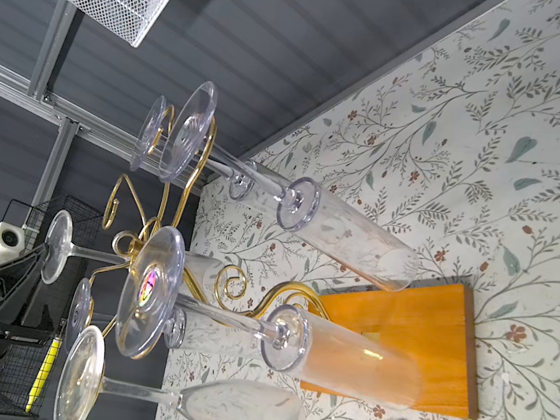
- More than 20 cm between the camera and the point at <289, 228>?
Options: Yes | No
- Yes
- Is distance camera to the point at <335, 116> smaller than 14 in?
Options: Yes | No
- No
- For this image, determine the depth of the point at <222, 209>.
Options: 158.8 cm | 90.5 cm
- 90.5 cm
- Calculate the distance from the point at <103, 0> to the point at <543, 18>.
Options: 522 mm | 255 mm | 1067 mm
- 522 mm
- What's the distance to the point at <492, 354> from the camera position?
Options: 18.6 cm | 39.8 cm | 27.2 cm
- 39.8 cm
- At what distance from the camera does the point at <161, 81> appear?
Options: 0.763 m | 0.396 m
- 0.763 m
